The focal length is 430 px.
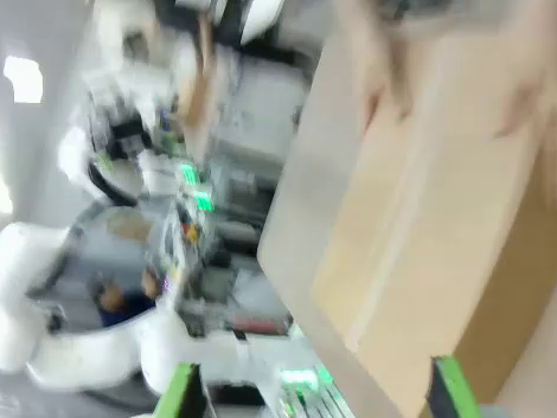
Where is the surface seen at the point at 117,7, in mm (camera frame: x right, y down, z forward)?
(-1972, -2493, 4615)

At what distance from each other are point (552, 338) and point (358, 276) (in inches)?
8.43

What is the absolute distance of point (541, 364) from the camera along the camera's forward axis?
12.46 inches

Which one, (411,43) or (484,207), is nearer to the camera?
(484,207)

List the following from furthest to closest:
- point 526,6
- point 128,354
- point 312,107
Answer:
point 312,107 > point 128,354 > point 526,6

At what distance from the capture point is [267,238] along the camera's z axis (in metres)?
1.009

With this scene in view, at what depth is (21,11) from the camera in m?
2.855

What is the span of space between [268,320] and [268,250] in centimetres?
157.4

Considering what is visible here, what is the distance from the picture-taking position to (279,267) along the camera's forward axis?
91.3 centimetres

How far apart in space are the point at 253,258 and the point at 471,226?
2.127 metres

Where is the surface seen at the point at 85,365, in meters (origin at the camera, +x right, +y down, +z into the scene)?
(-0.395, 0.311, 0.769)

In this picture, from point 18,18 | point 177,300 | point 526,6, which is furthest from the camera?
point 18,18

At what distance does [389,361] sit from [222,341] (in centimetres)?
53.9

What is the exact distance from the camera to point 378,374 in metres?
0.375

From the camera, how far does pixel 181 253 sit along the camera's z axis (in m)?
2.367

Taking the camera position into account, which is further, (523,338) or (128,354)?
(128,354)

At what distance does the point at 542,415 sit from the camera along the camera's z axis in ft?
0.973

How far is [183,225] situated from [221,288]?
1.498 feet

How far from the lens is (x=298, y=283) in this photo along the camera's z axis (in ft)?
2.643

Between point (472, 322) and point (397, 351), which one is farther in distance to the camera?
point (397, 351)

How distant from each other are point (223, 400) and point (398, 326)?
202.2 centimetres

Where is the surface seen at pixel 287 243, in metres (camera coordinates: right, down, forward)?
(0.019, 0.072, 0.898)

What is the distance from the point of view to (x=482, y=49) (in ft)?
1.111
